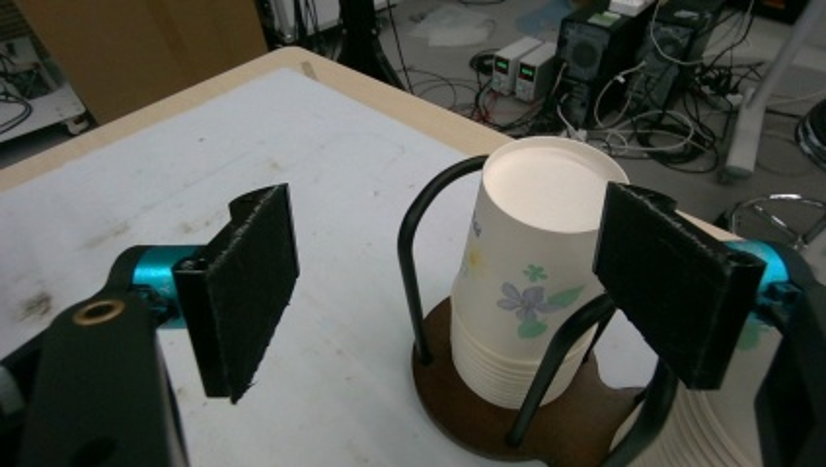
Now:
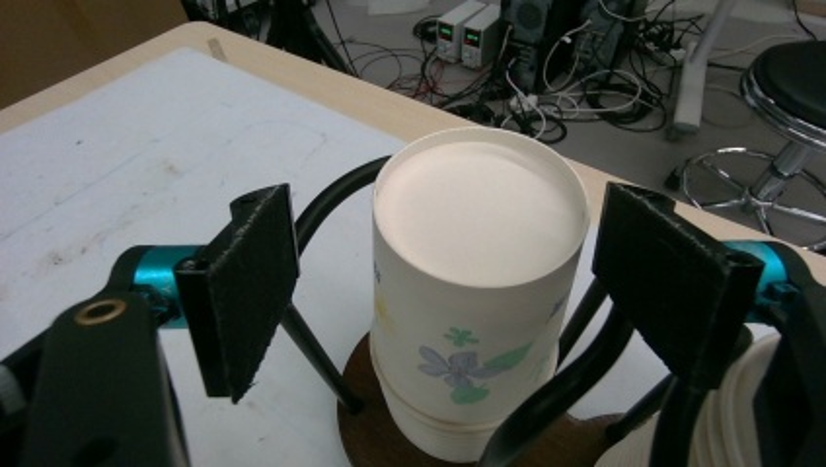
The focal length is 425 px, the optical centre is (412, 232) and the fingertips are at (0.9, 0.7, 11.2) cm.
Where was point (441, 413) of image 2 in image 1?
[506, 349]
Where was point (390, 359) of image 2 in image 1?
[473, 302]
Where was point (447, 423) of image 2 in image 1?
[508, 359]
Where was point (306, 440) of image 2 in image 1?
[384, 383]
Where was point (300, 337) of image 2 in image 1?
[408, 279]
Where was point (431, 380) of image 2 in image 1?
[505, 314]
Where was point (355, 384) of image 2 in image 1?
[427, 342]
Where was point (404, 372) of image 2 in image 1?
[484, 311]
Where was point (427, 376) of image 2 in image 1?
[503, 310]
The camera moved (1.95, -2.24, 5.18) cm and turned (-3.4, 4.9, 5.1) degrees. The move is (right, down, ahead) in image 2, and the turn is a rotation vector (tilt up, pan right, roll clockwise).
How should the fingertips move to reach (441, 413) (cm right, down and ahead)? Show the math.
Match in image 1: (506, 349)
Lens distortion: small
With the camera's turn undone = (506, 349) rotated by (3.4, -4.9, -5.1) degrees = (476, 314)
Disparity in y = 314 - 413 = -99 px
Pixels from centre = 314 - 232 = 82 px
Depth = (focal length · move down - pixels from centre · move ahead) / disparity = (425 · (-2.24) - 82 · 5.18) / (-99) = (-952 - 424.76) / (-99) = -1376.76 / (-99) = 13.9 cm
Right of the camera = (x - centre x) · depth / focal length = (441 - 412) · 13.9 / 425 = 0.9 cm
Down from the camera = (y - centre y) · depth / focal length = (413 - 232) · 13.9 / 425 = 5.9 cm
From the fingertips = (right, down, depth) - fingertips = (0.9, 5.9, 13.9) - (0.9, 0.7, 11.2) = (0.0, 5.2, 2.7) cm
Between the fingers? no
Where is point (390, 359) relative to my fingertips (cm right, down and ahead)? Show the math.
Match in image 1: (473, 302)
Lens distortion: small
With the camera's turn undone = (473, 302) rotated by (3.4, -4.9, -5.1) degrees = (441, 272)
Disparity in y = 272 - 359 = -87 px
Pixels from centre = 272 - 232 = 40 px
Depth = (focal length · move down - pixels from centre · move ahead) / disparity = (425 · (-2.24) - 40 · 5.18) / (-87) = (-952 - 207.2) / (-87) = -1159.2 / (-87) = 13.3 cm
Right of the camera = (x - centre x) · depth / focal length = (390 - 412) · 13.3 / 425 = -0.7 cm
Down from the camera = (y - centre y) · depth / focal length = (359 - 232) · 13.3 / 425 = 4.0 cm
From the fingertips = (right, down, depth) - fingertips = (-0.7, 4.0, 13.3) - (0.9, 0.7, 11.2) = (-1.6, 3.3, 2.1) cm
Between the fingers? no
